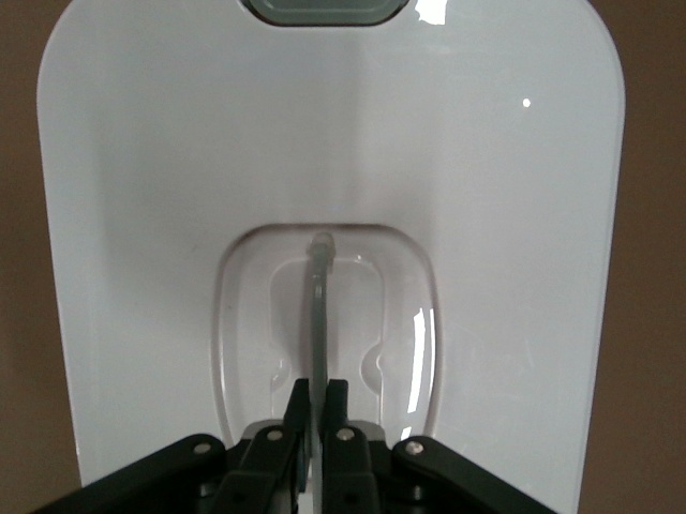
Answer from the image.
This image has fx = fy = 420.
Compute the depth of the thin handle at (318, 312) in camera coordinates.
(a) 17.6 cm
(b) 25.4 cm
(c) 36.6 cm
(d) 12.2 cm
(a)
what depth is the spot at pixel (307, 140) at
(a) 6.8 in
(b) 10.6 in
(a)
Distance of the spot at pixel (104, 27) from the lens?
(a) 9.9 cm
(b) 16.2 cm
(b)
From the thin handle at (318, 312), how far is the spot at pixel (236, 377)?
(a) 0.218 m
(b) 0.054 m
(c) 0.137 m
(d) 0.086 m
(b)
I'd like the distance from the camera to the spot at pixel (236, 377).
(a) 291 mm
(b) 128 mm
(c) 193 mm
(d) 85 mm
(c)
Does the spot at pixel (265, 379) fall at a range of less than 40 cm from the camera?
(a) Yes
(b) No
(a)
